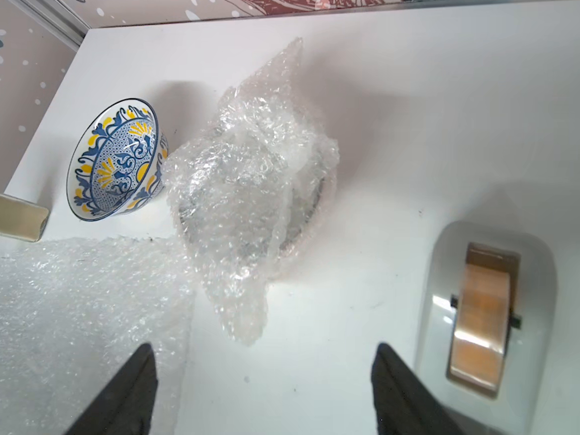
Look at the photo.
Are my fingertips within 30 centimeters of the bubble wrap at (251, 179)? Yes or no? yes
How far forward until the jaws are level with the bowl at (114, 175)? About 0.27 meters, forward only.
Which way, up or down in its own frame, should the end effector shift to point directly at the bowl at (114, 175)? Shift down.
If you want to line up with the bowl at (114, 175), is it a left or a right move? That's left.
